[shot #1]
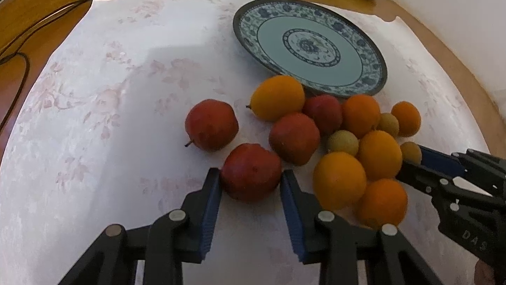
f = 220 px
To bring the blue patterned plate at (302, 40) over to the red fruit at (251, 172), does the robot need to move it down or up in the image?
down
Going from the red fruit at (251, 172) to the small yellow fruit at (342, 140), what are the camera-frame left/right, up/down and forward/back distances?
right: 6.1 centimetres, up: 1.2 centimetres, forward: 2.9 centimetres
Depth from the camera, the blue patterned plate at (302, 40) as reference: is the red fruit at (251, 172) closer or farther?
closer
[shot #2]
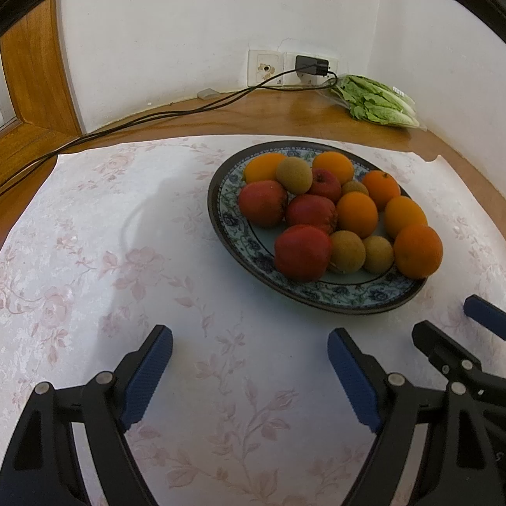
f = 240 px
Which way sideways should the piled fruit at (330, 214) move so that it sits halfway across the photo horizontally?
left
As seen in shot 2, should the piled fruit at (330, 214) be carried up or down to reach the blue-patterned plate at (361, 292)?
down
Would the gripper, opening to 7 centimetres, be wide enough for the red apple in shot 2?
yep
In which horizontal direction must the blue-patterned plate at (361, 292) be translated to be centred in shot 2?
left
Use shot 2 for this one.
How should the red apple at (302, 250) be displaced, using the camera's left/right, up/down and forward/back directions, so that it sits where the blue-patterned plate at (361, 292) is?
right: 4.1 centimetres, down: 2.4 centimetres, forward: 1.5 centimetres
